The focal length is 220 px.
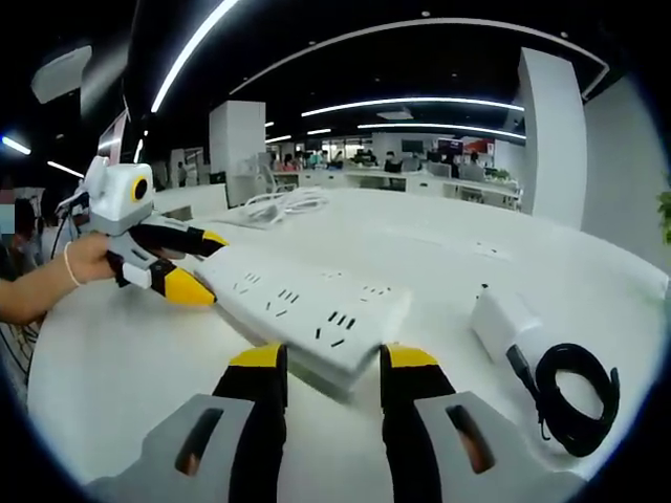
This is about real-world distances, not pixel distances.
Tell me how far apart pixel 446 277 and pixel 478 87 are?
4.517 meters

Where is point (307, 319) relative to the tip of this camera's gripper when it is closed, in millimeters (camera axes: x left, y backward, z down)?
(27, -6, -13)

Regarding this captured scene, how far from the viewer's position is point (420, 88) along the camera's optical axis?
3204 mm

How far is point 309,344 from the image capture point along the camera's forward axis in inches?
4.64

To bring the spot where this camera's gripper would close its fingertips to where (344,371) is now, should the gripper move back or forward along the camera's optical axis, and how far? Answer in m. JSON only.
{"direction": "back", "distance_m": 0.022}

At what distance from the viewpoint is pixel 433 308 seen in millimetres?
176

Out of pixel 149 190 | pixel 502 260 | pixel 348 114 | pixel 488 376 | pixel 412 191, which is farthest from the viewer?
pixel 348 114

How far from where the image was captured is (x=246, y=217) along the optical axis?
0.503 metres

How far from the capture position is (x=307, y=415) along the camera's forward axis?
9.6cm

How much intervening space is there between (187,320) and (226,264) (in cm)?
6.7

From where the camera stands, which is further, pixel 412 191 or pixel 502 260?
pixel 412 191

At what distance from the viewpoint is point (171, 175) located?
13.288ft

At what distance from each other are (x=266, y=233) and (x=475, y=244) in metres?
0.363

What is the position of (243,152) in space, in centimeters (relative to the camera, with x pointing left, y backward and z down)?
(174.3, -375.8, -193.0)

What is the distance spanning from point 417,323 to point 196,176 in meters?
5.684

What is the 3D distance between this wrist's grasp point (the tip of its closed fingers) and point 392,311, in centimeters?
3.1

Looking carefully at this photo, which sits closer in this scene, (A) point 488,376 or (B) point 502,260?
(A) point 488,376

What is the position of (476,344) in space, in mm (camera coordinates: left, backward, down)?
(-106, -129, 69)

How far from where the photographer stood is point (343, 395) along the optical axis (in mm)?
107

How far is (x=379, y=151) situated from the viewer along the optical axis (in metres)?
4.974

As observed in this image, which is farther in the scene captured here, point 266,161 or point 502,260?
point 266,161

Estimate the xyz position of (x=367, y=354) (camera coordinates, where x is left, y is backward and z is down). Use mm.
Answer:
(-18, -111, 56)

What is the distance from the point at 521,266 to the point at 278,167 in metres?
3.806

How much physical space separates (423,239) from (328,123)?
18.153 feet

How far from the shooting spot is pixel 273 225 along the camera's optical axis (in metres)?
0.433

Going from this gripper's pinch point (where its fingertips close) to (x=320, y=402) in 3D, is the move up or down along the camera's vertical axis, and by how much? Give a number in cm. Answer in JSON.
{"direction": "down", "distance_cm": 2.9}

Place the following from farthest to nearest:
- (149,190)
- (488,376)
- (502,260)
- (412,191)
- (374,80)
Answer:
(374,80) > (412,191) > (502,260) > (149,190) > (488,376)
